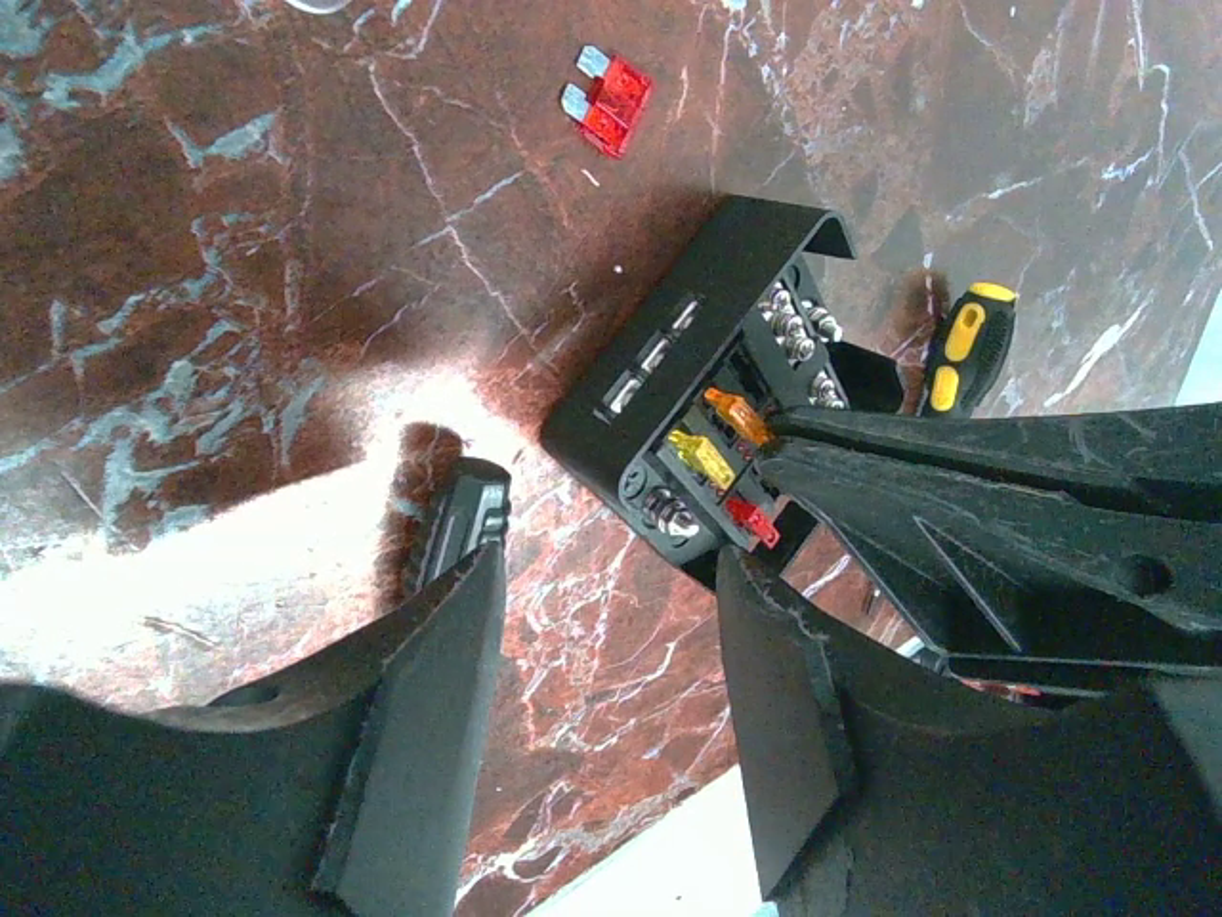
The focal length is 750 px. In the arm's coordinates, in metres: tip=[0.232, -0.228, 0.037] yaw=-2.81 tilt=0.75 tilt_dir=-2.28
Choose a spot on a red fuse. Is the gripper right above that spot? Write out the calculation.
Red fuse: at (608, 109)
Going straight down, the gripper lands at: (511, 494)
Offset right in the image ≈ 0.041 m
Offset up in the image ≈ 0.075 m
Image right, in the arm's axes = (cos(yaw), sin(yaw)) = (cos(-2.81), sin(-2.81)) = (-0.946, -0.326)
Image up, in the arm's axes = (-sin(yaw), cos(yaw)) = (0.326, -0.946)
Move = offset right · image right + offset up · image up = 0.041 · (-0.946, -0.326) + 0.075 · (0.326, -0.946) = (-0.014, -0.084) m
Target = tip + move = (0.232, -0.228) + (-0.014, -0.084) = (0.218, -0.312) m
Distance to move = √((-0.014)² + (-0.084)²) = 0.085 m
Lined up (within 0.02 m)? 0.085 ≥ 0.02, so no
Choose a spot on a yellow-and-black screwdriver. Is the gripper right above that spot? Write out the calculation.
Yellow-and-black screwdriver: at (969, 348)
Going straight down, the gripper lands at: (511, 494)
Offset right in the image ≈ 0.200 m
Offset up in the image ≈ -0.015 m, after correcting for the viewing angle (in raw pixels, the point is above the landing spot)
Image right, in the arm's axes = (cos(yaw), sin(yaw)) = (cos(-2.81), sin(-2.81)) = (-0.946, -0.326)
Image up, in the arm's axes = (-sin(yaw), cos(yaw)) = (0.326, -0.946)
Move = offset right · image right + offset up · image up = 0.200 · (-0.946, -0.326) + (-0.015) · (0.326, -0.946) = (-0.194, -0.051) m
Target = tip + move = (0.232, -0.228) + (-0.194, -0.051) = (0.038, -0.279) m
Distance to move = √((-0.194)² + (-0.051)²) = 0.201 m
Lined up (within 0.02 m)? 0.201 ≥ 0.02, so no
